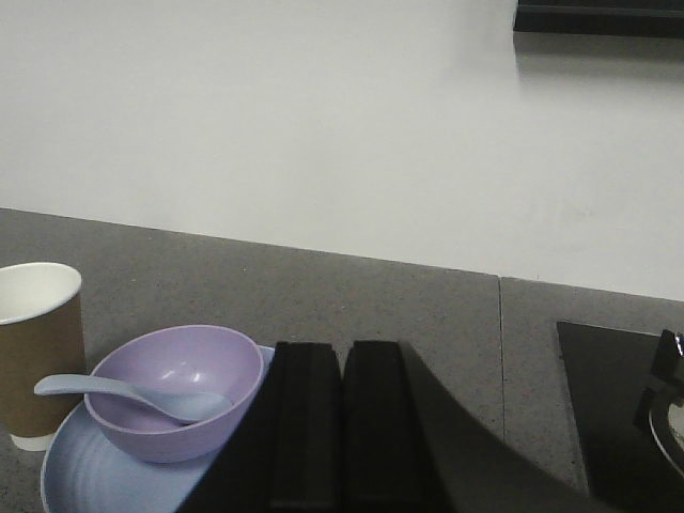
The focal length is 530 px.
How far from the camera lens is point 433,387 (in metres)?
0.10

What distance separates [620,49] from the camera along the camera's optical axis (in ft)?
1.89

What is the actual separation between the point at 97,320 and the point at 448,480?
0.60 m

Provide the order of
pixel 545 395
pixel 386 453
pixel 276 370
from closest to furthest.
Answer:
pixel 386 453 → pixel 276 370 → pixel 545 395

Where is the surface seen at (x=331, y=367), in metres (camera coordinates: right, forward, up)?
(-0.002, 0.105, -0.025)

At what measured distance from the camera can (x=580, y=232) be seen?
26.04 inches

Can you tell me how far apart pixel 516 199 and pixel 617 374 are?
23.9 centimetres

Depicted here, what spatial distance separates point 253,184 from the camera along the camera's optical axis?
0.75 m

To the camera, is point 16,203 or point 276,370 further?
point 16,203

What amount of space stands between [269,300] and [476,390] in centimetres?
26.0

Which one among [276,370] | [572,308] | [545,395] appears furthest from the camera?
[572,308]

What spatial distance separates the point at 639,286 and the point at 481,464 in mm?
695

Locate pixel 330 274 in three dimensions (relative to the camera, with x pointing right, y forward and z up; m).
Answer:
(-0.016, 0.699, -0.046)

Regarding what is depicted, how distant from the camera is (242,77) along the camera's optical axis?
69.5 cm

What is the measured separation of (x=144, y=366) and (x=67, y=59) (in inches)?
20.22

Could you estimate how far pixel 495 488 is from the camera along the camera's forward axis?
66 millimetres

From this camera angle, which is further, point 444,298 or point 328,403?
point 444,298

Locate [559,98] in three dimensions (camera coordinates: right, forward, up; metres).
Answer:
(0.248, 0.610, 0.161)

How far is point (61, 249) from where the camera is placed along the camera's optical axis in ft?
2.44

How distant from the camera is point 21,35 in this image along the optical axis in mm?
752

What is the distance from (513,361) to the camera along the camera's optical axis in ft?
1.77

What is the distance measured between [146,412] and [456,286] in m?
0.40
